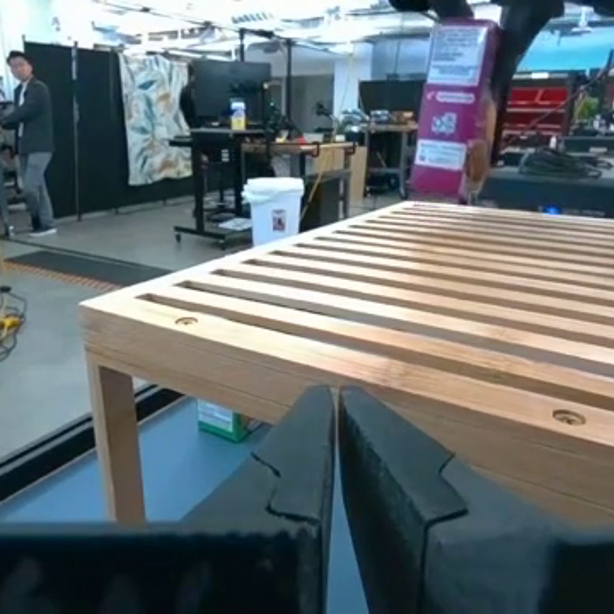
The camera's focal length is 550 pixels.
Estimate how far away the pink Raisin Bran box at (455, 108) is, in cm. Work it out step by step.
True size ≈ 5.8 cm
Edges: (421, 103), (494, 114)
Apparent size = √((494 − 421)² + (114 − 103)²) = 74 px
Depth = focal length × true size / apparent size = 550 × 5.8 / 74 = 43.1 cm
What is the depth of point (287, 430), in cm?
8.3
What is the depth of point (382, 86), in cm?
565.5
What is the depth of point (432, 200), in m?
0.445
